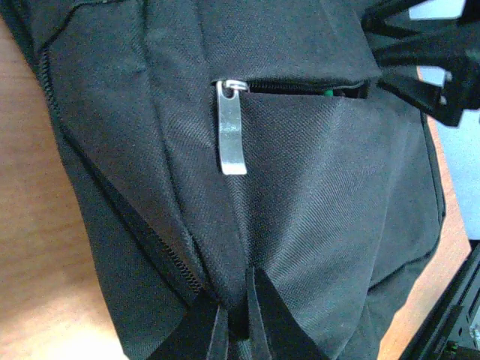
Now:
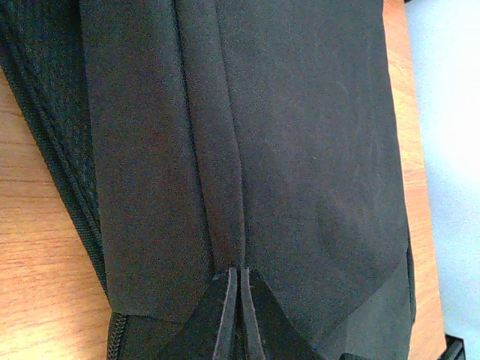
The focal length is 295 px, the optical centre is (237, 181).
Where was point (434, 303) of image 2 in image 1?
[452, 206]
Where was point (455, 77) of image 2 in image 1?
out of view
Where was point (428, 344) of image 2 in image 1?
[453, 247]
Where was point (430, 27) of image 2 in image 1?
out of view
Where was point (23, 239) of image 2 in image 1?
out of view
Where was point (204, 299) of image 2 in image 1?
on the gripper
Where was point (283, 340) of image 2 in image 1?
on the gripper
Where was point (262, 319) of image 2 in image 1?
on the gripper
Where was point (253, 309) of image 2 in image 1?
on the gripper
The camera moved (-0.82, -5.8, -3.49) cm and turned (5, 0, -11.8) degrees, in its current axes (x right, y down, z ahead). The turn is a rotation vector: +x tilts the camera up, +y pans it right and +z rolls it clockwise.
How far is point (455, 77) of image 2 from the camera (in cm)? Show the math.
In image 1: out of view, so can't triangulate
Estimated depth ≈ 57.6 cm
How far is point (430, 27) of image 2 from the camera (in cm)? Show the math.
In image 1: out of view, so can't triangulate
Estimated depth ≈ 61.0 cm
